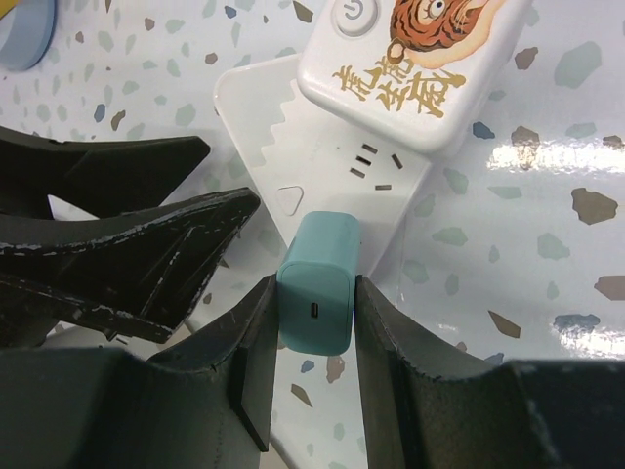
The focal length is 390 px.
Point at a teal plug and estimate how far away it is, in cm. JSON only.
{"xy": [317, 271], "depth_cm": 12.9}
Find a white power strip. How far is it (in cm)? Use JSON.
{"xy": [311, 161], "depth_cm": 18.9}
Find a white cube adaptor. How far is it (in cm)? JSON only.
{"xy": [413, 83], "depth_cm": 11.1}
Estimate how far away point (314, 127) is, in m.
0.186
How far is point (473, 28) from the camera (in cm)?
10.4
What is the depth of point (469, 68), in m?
0.106
